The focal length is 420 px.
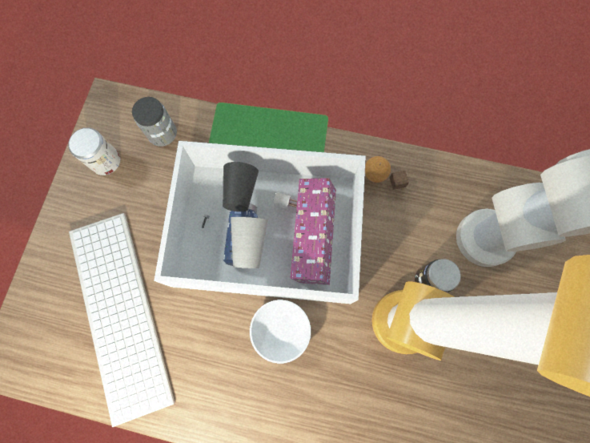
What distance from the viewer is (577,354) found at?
35.0 cm

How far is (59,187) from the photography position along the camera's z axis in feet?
3.295

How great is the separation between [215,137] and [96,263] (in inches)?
15.80

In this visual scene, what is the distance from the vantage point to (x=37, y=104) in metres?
2.017

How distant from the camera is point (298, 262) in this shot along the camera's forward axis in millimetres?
881

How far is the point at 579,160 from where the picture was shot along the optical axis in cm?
65.0

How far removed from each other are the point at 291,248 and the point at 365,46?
150.6 centimetres

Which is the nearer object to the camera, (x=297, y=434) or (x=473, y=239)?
(x=297, y=434)

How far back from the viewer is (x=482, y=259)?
0.927 meters

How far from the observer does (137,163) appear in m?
1.020

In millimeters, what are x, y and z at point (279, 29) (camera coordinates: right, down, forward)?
(-78, -970, 2122)

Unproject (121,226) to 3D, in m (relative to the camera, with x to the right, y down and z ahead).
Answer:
(-0.398, 0.011, 0.963)

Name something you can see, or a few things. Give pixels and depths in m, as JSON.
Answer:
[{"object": "cup", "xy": [238, 185], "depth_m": 0.874}, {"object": "bowl", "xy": [280, 332], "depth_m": 0.918}, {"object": "can", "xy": [94, 151], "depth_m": 0.909}]

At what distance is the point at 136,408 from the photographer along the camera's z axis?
2.847 ft

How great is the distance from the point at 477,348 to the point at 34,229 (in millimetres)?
954

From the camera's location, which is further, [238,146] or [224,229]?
[224,229]

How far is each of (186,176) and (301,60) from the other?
4.421 feet
